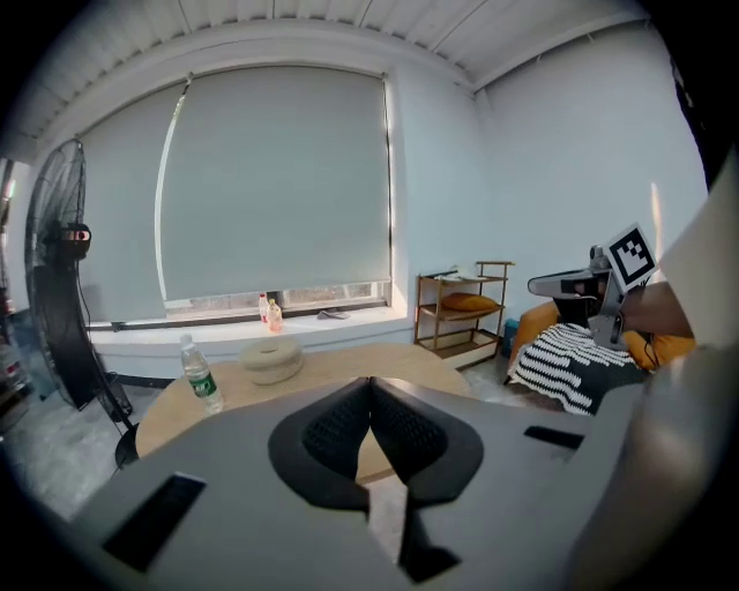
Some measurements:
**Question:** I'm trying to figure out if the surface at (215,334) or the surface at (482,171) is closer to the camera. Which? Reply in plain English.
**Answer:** The surface at (215,334) sits closer.

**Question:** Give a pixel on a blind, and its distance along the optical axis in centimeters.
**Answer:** (277,186), 106.6 cm

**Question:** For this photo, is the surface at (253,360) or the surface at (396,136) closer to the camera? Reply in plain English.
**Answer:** The closer one is the surface at (253,360).

